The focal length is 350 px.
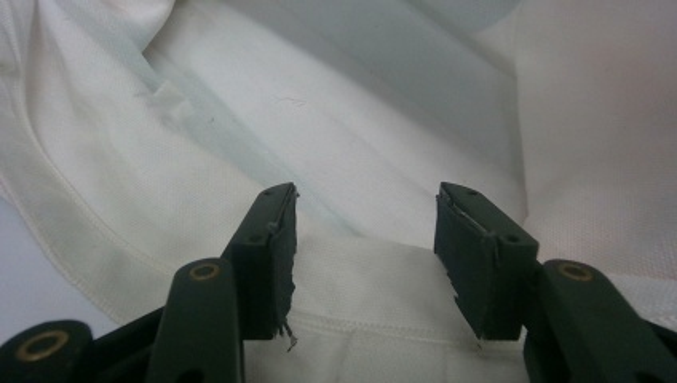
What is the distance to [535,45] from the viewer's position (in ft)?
0.46

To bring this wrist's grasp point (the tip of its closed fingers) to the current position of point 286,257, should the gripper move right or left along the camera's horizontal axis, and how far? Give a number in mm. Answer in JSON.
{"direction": "left", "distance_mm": 21}

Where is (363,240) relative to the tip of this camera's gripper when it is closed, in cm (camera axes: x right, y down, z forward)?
(0.1, 1.3, 2.6)

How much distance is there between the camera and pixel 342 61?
0.18 meters

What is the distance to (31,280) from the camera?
0.481 ft

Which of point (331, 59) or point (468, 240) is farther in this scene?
point (331, 59)

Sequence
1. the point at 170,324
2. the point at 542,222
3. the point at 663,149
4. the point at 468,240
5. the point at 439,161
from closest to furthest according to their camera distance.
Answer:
1. the point at 170,324
2. the point at 468,240
3. the point at 663,149
4. the point at 542,222
5. the point at 439,161

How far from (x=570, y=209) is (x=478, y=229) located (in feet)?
0.21

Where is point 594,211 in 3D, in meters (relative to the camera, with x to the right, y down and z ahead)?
(0.082, 0.007, 0.110)

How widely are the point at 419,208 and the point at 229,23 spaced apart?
0.15 meters

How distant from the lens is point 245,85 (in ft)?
0.58

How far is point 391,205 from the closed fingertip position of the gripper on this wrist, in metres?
0.04

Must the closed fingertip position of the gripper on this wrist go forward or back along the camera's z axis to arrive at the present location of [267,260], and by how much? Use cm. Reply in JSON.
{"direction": "back", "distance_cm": 4.2}

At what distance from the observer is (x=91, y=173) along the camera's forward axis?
12.0cm

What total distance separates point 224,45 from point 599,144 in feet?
0.58

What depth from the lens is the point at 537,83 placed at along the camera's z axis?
5.56 inches

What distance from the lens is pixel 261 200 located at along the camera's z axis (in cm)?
9.0

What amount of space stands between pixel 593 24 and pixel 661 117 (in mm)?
41

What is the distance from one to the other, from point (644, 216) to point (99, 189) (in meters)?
0.17

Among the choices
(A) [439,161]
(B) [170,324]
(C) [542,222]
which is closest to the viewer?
(B) [170,324]

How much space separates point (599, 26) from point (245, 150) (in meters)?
0.15

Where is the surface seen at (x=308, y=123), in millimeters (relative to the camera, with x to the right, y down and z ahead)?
(-14, -32, 166)

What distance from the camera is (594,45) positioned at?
0.12 meters

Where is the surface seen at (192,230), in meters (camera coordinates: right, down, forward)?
(-0.047, 0.013, 0.113)

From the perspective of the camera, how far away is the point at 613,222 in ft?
0.34

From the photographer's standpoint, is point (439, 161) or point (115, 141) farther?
point (439, 161)
